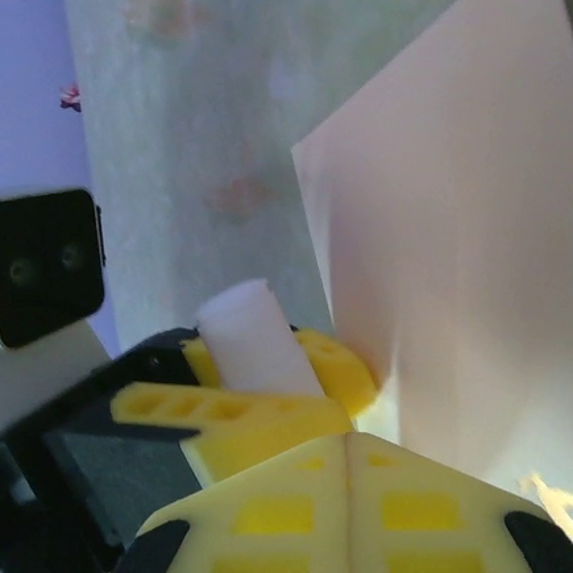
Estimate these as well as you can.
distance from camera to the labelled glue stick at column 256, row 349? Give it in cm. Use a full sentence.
The camera sees the labelled glue stick at column 256, row 349 at a depth of 13.5cm.
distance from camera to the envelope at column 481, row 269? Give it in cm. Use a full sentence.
The camera sees the envelope at column 481, row 269 at a depth of 11.6cm.
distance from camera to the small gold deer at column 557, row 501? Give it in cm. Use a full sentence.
The camera sees the small gold deer at column 557, row 501 at a depth of 10.7cm.
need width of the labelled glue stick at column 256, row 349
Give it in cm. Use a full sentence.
The span of the labelled glue stick at column 256, row 349 from edge to edge is 2.2cm.
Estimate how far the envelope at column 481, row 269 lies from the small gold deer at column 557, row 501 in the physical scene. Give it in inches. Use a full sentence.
The segment joining the small gold deer at column 557, row 501 and the envelope at column 481, row 269 has a length of 2.0in.
